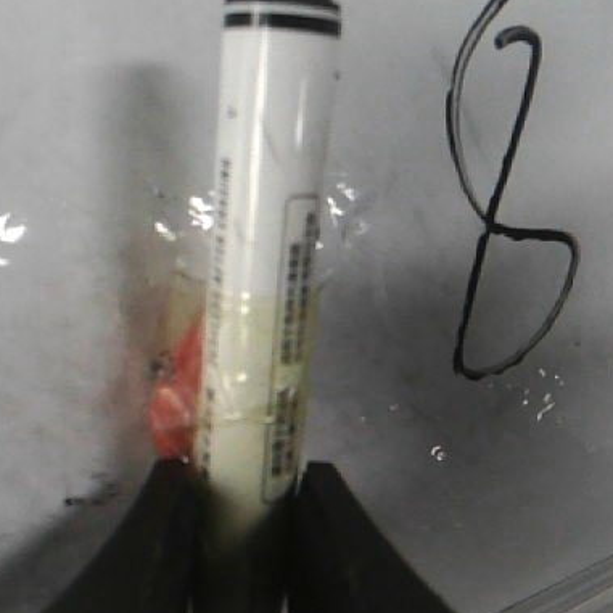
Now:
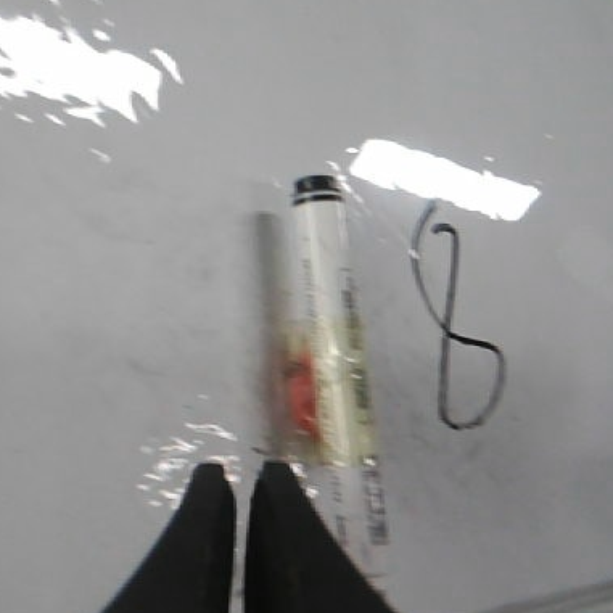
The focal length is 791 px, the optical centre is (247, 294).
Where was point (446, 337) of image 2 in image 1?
[486, 233]
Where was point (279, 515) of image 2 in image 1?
on the gripper
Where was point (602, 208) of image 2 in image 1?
out of view
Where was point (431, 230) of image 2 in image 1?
[494, 42]
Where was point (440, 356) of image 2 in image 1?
[469, 268]
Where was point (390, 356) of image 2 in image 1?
[376, 283]
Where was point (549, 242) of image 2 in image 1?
out of view
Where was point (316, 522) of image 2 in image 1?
on the gripper
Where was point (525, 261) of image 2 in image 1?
out of view
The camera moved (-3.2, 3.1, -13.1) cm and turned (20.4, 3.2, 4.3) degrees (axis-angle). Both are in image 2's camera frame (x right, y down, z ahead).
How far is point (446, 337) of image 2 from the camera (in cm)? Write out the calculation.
Same point in image 1: (486, 233)
Lens distortion: small
Without the rotation = (486, 233) rotated by (-20.4, -3.2, -4.3) degrees = (451, 502)
Disparity in y = 502 - 337 = 165 px
Pixels from centre = 502 - 294 = 208 px
Depth = (focal length * move down - pixels from centre * move ahead) / disparity = (791 * 3.1 - 208 * (-13.1)) / 165 = (2452.1 - (-2724.8)) / 165 = 5176.9 / 165 = 31.4 cm
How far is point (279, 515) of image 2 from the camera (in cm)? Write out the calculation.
Same point in image 1: it moves with the camera, so can't triangulate
Depth: about 9.5 cm
